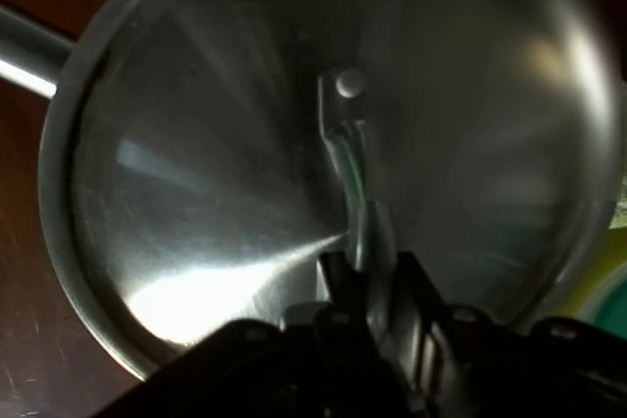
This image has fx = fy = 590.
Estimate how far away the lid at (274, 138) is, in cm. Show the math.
Physical span ≈ 17.2 cm
Edges: (40, 172), (615, 89)
Span in pixels = √((615 − 40)² + (172 − 89)²) = 581 px
Distance from the camera = focal length × physical span ÷ span in pixels = 590 × 17.2 ÷ 581 = 17.5 cm
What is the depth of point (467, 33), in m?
0.17
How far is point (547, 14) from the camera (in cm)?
16.9
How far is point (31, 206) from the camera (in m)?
0.31
